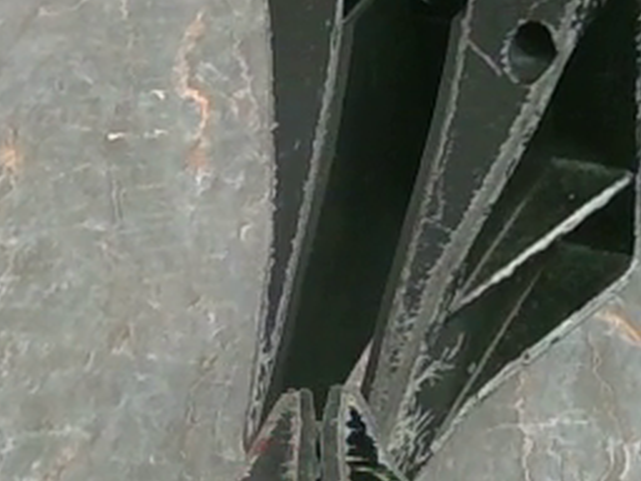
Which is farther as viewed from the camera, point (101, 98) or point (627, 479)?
point (101, 98)

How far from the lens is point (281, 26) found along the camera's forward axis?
175mm

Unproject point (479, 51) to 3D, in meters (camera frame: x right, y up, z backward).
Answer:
(0.024, 0.029, -0.152)

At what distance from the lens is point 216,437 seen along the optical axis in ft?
1.283

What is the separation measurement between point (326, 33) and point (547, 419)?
10.78 inches

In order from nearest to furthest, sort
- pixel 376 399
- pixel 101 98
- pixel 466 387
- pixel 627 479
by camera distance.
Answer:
pixel 376 399 → pixel 466 387 → pixel 627 479 → pixel 101 98

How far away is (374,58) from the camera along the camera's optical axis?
0.580ft

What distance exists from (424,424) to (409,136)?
59 millimetres

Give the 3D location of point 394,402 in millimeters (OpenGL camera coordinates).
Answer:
(12, -26, -156)

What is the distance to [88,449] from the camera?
1.259 feet

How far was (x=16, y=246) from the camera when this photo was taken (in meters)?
0.472

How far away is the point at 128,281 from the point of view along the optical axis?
17.97 inches

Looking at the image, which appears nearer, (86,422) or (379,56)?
(379,56)

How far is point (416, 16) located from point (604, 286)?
6.5 cm

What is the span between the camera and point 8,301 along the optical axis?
0.445 metres

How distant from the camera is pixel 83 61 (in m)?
0.600

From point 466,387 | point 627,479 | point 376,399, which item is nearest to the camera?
point 376,399

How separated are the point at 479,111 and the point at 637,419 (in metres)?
0.289

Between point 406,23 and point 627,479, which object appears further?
point 627,479

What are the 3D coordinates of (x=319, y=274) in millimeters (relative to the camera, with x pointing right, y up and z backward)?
(0, -6, -175)

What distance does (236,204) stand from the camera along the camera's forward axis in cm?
50.3

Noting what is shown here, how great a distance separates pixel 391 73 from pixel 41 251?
32.5 cm

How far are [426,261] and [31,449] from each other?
0.272 meters
